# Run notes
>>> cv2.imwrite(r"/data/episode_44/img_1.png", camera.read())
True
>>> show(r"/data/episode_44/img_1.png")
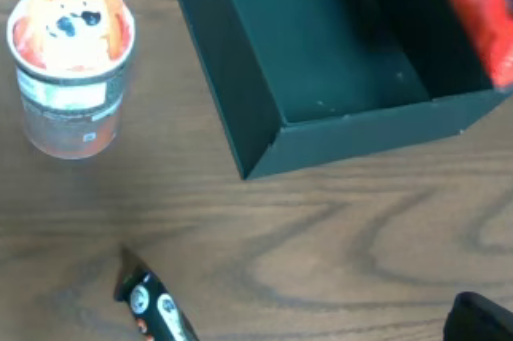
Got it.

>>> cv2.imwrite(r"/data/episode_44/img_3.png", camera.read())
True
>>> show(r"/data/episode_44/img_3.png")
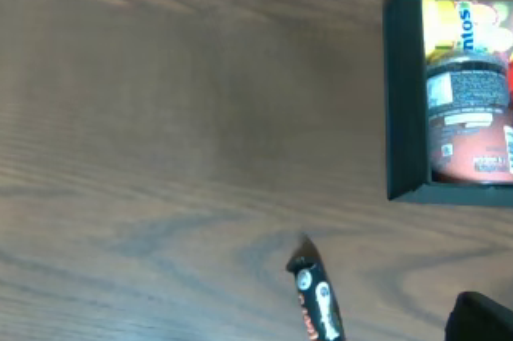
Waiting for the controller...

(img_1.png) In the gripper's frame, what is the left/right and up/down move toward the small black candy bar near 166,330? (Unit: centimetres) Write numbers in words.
Left: two centimetres; down: fifteen centimetres.
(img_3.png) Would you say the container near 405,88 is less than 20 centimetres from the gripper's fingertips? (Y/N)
N.
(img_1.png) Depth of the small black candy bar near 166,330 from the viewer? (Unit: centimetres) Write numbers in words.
Twenty-nine centimetres.
